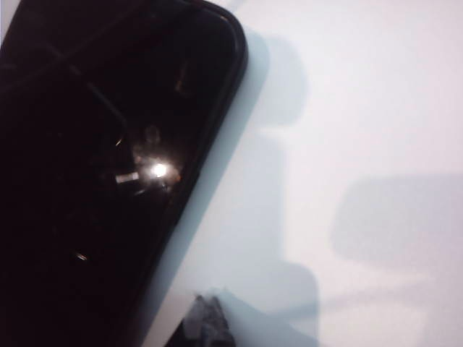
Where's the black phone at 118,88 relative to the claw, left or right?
left
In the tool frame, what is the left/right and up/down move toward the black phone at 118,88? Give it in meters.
left: 0.030 m, up: 0.049 m
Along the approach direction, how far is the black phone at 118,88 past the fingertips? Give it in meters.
0.043 m
